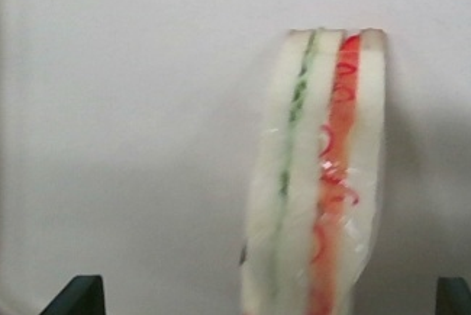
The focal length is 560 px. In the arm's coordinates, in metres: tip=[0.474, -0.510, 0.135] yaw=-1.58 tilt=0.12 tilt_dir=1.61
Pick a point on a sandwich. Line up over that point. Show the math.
Sandwich: at (315, 199)
Spot straight below the gripper: (299, 223)
Error right in the picture ≈ 0.006 m
Error up in the picture ≈ 0.009 m
Picture right, in the arm's axes = (cos(yaw), sin(yaw)) = (cos(-1.58), sin(-1.58)) = (-0.009, -1.000)
Picture up, in the arm's axes = (-sin(yaw), cos(yaw)) = (1.000, -0.009)
Move = error right * picture right + error up * picture up = 0.006 * (-0.009, -1.000) + 0.009 * (1.000, -0.009) = (0.009, -0.006) m
Target = tip + move = (0.474, -0.510) + (0.009, -0.006) = (0.483, -0.516) m
Length of the move = sqrt(0.009^2 + (-0.006)^2) = 0.011 m
Lined up already (within 0.02 m)? 0.011 < 0.02, so yes
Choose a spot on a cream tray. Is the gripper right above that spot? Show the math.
Cream tray: at (109, 39)
Spot straight below the gripper: (299, 223)
Error right in the picture ≈ -0.108 m
Error up in the picture ≈ 0.065 m
Picture right, in the arm's axes = (cos(yaw), sin(yaw)) = (cos(-1.58), sin(-1.58)) = (-0.009, -1.000)
Picture up, in the arm's axes = (-sin(yaw), cos(yaw)) = (1.000, -0.009)
Move = error right * picture right + error up * picture up = -0.108 * (-0.009, -1.000) + 0.065 * (1.000, -0.009) = (0.066, 0.107) m
Target = tip + move = (0.474, -0.510) + (0.066, 0.107) = (0.540, -0.403) m
Length of the move = sqrt(0.066^2 + 0.107^2) = 0.126 m
Lined up (within 0.02 m)? 0.126 >= 0.02, so no
